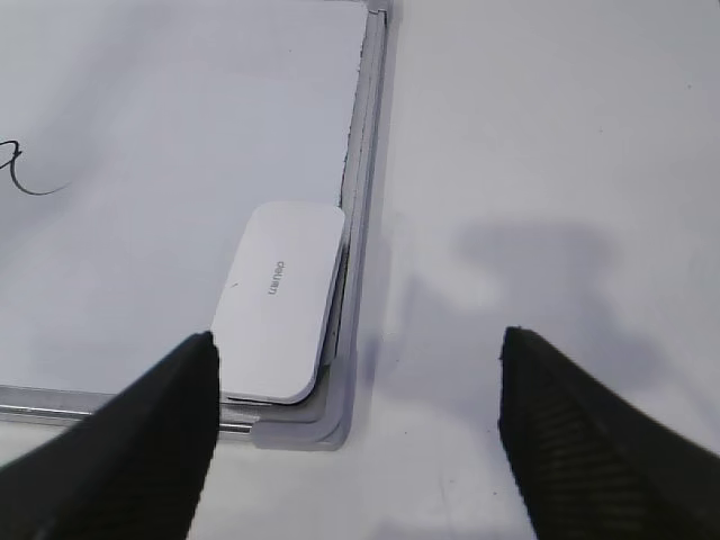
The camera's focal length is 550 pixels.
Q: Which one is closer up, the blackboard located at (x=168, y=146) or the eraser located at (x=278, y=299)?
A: The eraser
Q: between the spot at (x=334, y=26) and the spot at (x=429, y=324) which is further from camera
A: The spot at (x=334, y=26)
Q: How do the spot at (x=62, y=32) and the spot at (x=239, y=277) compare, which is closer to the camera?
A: The spot at (x=239, y=277)
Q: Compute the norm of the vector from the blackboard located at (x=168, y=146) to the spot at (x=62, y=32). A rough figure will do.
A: 214 millimetres
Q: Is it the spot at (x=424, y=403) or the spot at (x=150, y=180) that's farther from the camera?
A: The spot at (x=150, y=180)
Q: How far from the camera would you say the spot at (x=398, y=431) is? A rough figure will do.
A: 306 millimetres
